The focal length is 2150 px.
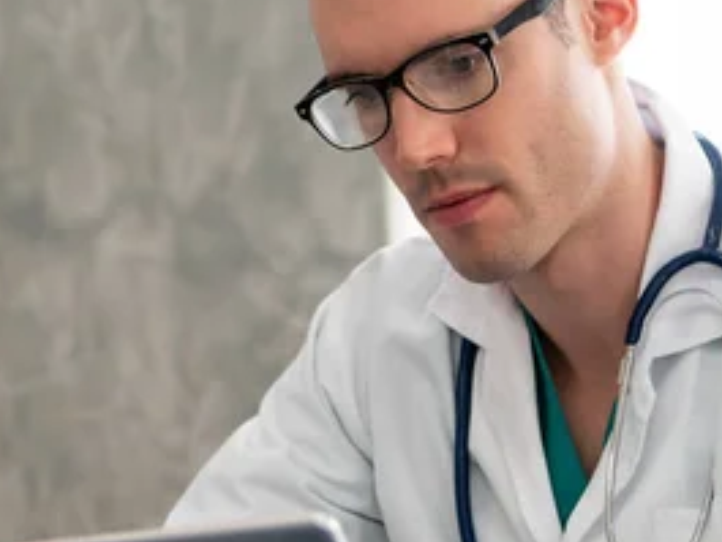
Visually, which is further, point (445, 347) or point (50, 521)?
point (50, 521)

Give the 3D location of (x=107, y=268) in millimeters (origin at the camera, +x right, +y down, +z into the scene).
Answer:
(-391, -5, 3315)

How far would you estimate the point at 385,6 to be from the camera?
1.58 metres

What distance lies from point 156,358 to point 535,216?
167 cm

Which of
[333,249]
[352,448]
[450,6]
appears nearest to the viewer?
[450,6]

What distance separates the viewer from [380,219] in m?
2.94

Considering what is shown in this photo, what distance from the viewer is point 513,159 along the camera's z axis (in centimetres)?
163

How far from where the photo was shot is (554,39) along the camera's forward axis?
1643 mm

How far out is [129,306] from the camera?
3283 millimetres

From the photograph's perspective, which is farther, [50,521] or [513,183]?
[50,521]

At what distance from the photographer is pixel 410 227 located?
295 centimetres

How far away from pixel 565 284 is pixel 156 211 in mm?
1584

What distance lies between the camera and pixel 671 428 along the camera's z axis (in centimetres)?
160

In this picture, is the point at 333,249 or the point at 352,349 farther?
the point at 333,249

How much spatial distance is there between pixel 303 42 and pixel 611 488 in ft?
5.07

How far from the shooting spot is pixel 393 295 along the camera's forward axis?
1.88 metres

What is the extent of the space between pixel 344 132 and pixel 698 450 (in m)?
0.36

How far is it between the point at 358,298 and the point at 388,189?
102 cm

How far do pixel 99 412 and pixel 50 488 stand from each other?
16cm

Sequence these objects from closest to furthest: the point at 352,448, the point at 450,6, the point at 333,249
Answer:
the point at 450,6
the point at 352,448
the point at 333,249

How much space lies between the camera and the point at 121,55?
3.29 metres

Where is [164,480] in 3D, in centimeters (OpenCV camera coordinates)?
(-30, 32, 324)

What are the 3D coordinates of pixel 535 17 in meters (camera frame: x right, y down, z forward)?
(0.13, -0.19, 1.62)
